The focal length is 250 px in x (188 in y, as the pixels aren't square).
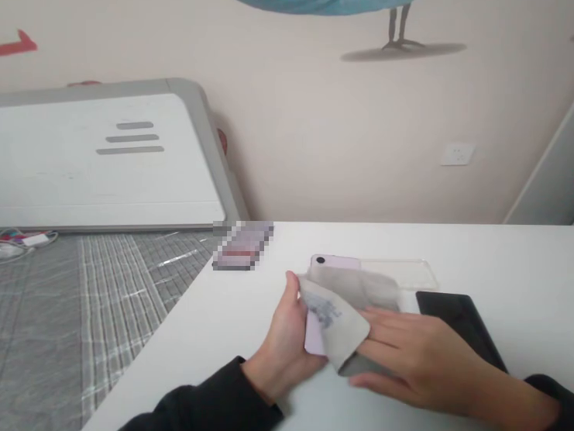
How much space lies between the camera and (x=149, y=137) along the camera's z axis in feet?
2.221

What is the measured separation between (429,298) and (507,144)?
89.9 cm

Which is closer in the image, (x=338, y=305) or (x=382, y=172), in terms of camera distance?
(x=338, y=305)

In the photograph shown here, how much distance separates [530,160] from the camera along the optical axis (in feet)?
2.734

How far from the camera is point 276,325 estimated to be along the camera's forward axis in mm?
268

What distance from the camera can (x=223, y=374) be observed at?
262mm

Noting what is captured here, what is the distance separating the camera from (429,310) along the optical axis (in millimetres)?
335

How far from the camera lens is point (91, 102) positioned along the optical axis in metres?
0.652

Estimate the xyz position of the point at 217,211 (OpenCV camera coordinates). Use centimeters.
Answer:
(-22.2, -2.2, 81.7)

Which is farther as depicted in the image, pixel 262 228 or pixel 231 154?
pixel 231 154

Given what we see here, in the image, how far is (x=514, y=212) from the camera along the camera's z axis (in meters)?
0.842

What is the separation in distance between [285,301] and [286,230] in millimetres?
270

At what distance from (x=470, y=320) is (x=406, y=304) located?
0.253ft

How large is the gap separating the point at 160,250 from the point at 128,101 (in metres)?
0.567

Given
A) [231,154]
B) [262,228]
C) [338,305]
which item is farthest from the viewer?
[231,154]

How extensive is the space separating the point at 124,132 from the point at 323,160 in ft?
2.016

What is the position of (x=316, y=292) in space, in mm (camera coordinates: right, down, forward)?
(35, 116, 290)

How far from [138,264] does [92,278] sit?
0.119 meters

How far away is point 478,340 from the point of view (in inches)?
11.63

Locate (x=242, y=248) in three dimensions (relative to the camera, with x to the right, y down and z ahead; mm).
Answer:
(-88, 85, 506)

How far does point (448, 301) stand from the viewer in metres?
0.342

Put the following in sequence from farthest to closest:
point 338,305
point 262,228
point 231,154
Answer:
1. point 231,154
2. point 262,228
3. point 338,305
